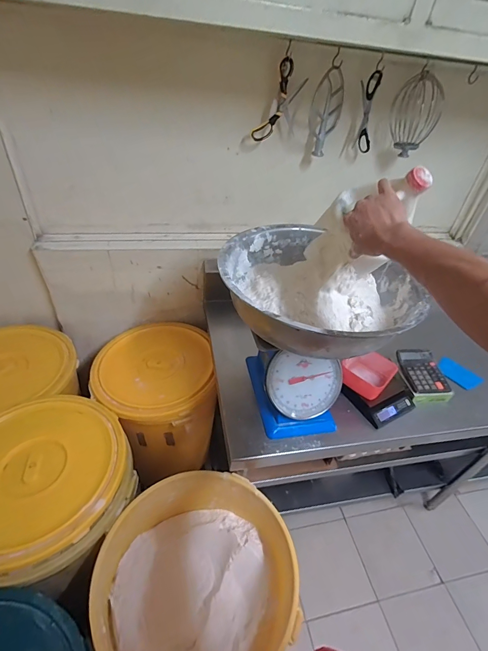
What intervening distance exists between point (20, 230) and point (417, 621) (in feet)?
6.357

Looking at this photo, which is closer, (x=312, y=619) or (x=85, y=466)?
(x=85, y=466)

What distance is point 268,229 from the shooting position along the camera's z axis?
33.40 inches

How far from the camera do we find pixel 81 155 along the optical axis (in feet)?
3.090

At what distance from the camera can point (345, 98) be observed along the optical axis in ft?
3.230

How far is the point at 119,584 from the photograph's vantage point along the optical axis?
30.71 inches

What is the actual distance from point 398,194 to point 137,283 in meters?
0.909

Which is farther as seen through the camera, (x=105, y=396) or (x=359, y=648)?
(x=359, y=648)

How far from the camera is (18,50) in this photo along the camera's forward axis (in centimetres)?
77.0

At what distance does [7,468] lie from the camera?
32.25 inches

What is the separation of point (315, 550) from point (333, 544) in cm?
8.9

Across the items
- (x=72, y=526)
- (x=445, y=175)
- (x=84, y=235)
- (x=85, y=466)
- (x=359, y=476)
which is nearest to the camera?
(x=72, y=526)

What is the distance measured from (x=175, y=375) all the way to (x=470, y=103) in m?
1.299

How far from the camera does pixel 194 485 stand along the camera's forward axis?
914 millimetres

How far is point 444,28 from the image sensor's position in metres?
0.682

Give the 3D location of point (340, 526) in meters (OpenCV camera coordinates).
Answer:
(0.407, 0.847, 1.392)

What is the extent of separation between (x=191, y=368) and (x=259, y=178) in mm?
677

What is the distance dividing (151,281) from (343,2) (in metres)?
0.894

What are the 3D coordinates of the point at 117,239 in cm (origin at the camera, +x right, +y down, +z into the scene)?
(-42.0, -28.7, 109.6)

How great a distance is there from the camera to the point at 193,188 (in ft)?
3.565

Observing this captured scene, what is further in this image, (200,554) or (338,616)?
(338,616)

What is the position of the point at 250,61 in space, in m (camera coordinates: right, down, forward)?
(0.017, -0.692, 0.864)

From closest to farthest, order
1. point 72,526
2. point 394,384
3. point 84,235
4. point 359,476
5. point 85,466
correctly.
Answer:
point 72,526 → point 85,466 → point 394,384 → point 84,235 → point 359,476
